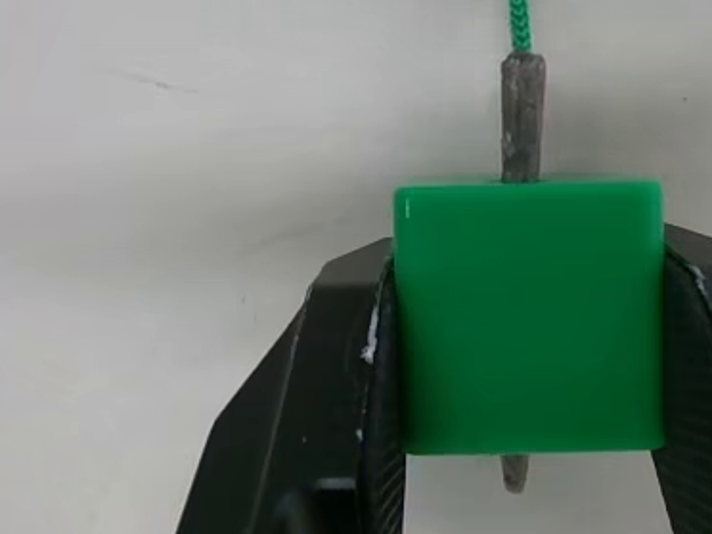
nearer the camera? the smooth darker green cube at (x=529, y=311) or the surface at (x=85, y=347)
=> smooth darker green cube at (x=529, y=311)
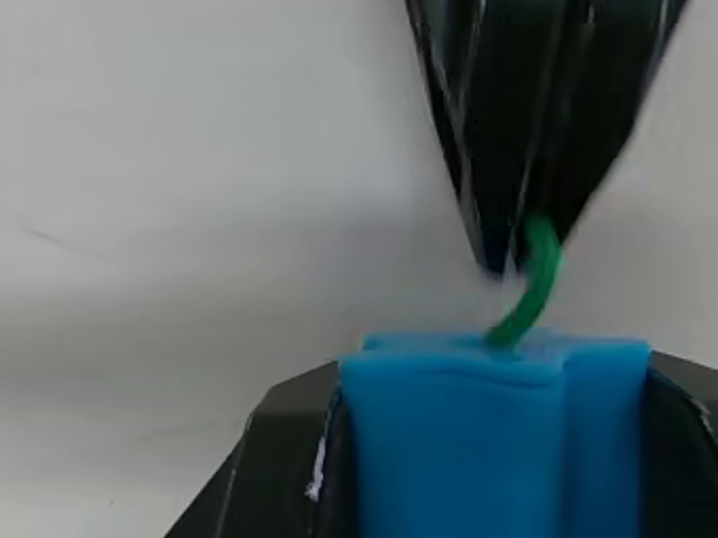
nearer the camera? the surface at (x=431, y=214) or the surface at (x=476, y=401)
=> surface at (x=476, y=401)
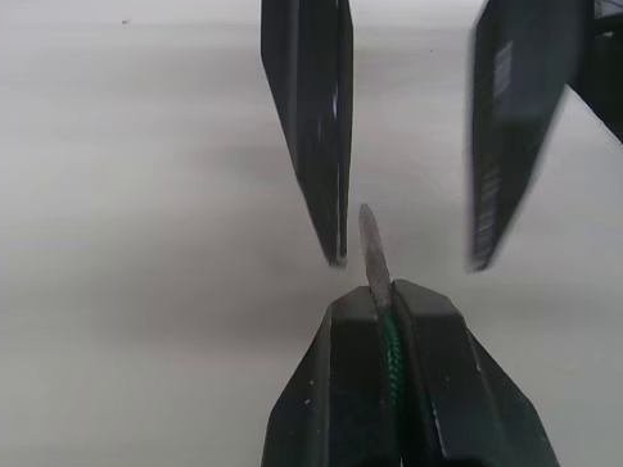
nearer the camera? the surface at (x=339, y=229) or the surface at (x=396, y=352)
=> surface at (x=396, y=352)
